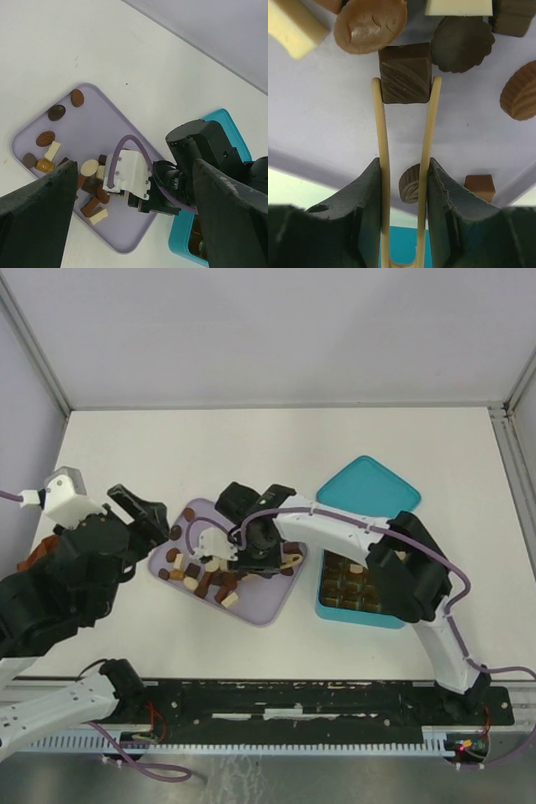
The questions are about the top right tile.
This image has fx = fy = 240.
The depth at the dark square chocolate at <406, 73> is 11.0 cm.
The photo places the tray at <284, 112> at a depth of 15.2 cm.
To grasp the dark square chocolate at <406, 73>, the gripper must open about 2.3 cm.
